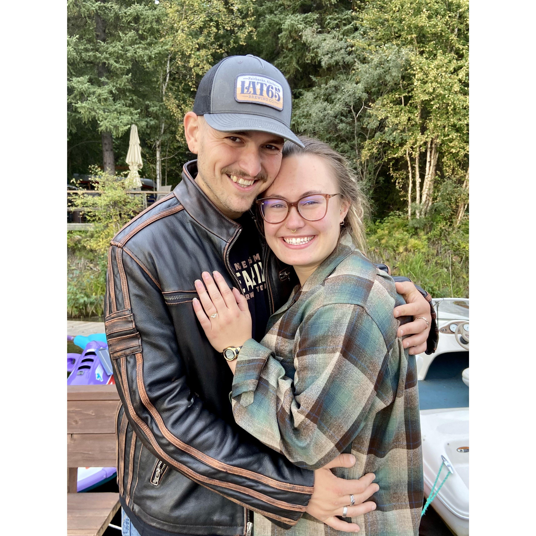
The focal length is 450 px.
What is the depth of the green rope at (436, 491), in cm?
288.7
